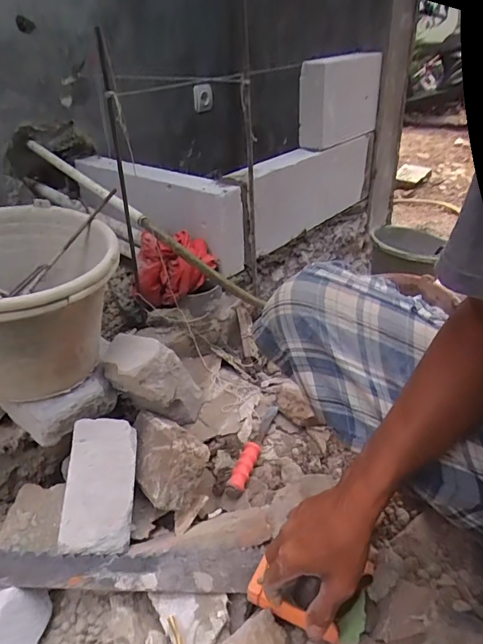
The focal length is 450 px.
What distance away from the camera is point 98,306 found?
65.6cm

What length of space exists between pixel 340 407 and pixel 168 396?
1.132 feet

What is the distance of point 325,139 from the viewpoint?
1163 millimetres

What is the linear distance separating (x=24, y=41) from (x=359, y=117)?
83.7 centimetres

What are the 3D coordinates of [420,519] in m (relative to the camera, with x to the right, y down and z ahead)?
(0.270, 0.298, 0.684)

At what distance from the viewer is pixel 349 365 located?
0.513 m

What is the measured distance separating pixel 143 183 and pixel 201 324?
33.3cm

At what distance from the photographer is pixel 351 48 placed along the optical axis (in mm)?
1239

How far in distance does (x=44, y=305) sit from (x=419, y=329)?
45.1 cm

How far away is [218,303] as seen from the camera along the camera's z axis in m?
1.020

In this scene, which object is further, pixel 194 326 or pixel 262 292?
pixel 262 292

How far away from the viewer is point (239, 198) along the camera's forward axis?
981 millimetres

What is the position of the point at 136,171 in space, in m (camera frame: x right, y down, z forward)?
(-0.241, -0.347, 1.045)

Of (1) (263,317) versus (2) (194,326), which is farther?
(2) (194,326)

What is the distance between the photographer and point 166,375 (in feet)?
2.495

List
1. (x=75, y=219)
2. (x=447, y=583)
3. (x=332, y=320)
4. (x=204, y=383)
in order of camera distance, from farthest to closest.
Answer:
(x=204, y=383)
(x=75, y=219)
(x=447, y=583)
(x=332, y=320)

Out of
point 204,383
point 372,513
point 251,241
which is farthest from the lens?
point 251,241

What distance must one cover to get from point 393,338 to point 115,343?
1.480ft

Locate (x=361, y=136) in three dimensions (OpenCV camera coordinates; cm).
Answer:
(34.1, -52.5, 128.7)

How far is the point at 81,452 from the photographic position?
0.690 meters

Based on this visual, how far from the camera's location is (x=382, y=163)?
140.9 centimetres

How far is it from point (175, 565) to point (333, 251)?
0.984 meters

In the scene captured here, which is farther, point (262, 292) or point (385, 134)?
point (385, 134)
